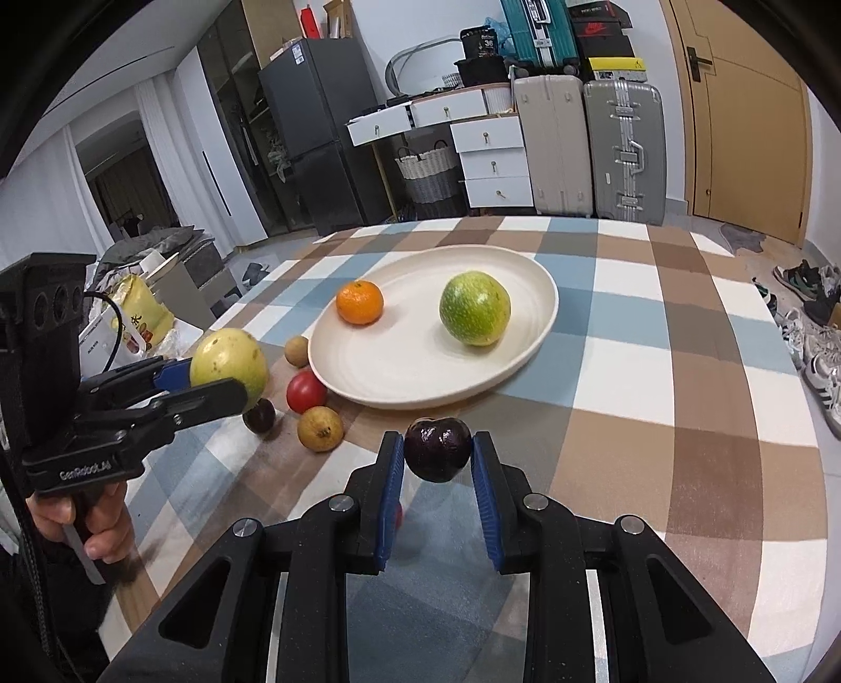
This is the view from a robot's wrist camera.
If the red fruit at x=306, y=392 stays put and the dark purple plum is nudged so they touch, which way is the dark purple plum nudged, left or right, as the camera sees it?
left

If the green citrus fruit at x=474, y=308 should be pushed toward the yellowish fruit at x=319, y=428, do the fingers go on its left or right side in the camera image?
right

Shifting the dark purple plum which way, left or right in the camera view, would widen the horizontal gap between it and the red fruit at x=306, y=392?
right

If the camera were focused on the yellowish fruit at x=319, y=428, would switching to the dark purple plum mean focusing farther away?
no

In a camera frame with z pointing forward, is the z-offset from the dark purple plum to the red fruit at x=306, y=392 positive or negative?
positive

